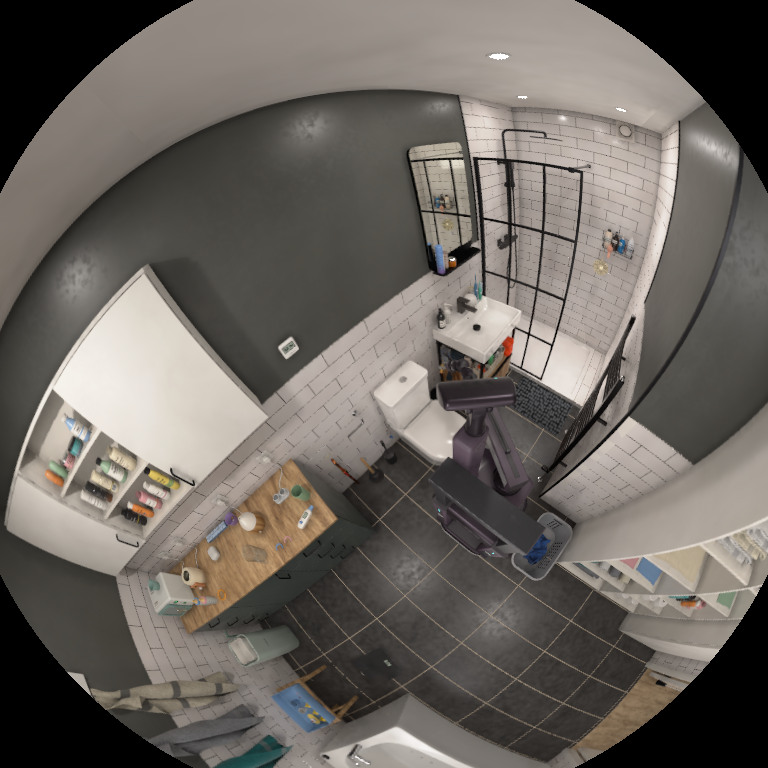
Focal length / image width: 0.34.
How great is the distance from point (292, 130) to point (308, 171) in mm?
198

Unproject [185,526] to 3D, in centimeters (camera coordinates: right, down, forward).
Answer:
(-120.1, 86.2, 106.7)

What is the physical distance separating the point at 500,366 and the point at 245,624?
3008 mm

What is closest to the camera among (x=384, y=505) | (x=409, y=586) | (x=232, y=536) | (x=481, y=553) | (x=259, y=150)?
(x=259, y=150)

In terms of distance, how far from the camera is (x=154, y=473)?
2.457ft

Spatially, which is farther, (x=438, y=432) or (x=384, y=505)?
(x=384, y=505)

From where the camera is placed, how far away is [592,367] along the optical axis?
214.1cm

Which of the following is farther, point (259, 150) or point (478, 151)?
point (478, 151)

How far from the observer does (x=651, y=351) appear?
2.077 feet

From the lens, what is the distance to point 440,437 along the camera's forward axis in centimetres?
172.5

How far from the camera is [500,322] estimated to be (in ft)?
5.952

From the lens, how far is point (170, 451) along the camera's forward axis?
2.378 feet

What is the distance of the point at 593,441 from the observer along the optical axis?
1016 mm

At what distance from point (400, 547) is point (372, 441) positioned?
88.9 centimetres

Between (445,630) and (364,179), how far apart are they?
109.07 inches

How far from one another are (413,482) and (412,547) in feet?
1.798

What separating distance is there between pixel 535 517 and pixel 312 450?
1742 mm

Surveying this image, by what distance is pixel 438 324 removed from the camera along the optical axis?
177.4 cm

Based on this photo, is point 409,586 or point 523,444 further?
point 523,444

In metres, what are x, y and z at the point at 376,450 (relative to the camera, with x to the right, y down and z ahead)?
(-0.064, 0.565, 2.146)

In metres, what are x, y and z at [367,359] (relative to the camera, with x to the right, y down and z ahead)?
(-0.098, -0.145, 1.525)

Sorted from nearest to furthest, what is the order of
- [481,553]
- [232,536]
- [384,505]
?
[232,536] → [481,553] → [384,505]

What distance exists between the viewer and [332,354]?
4.333ft
